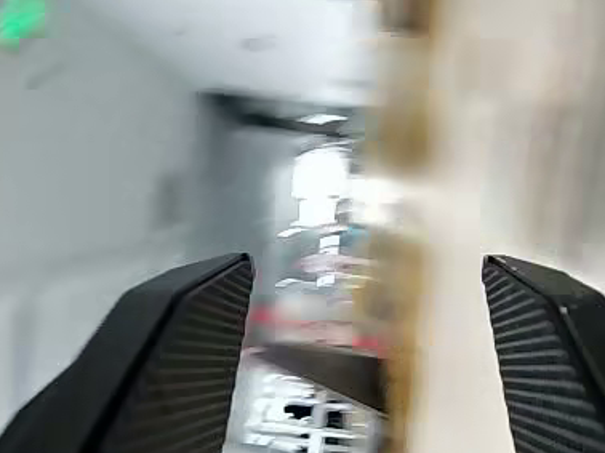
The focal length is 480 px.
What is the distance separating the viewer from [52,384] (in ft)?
0.214

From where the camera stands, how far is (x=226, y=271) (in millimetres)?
90

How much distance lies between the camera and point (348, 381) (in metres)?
0.695

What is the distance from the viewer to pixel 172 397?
0.233 ft

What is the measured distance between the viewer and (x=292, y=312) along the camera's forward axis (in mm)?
744

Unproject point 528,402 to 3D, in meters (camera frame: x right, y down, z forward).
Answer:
(0.037, 0.029, 0.074)

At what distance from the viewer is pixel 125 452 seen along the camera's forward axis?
62 millimetres

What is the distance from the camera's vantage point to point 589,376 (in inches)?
2.17

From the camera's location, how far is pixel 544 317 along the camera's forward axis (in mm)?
67

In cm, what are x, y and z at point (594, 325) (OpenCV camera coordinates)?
(4.0, 1.4, 6.1)

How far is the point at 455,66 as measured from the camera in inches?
14.92
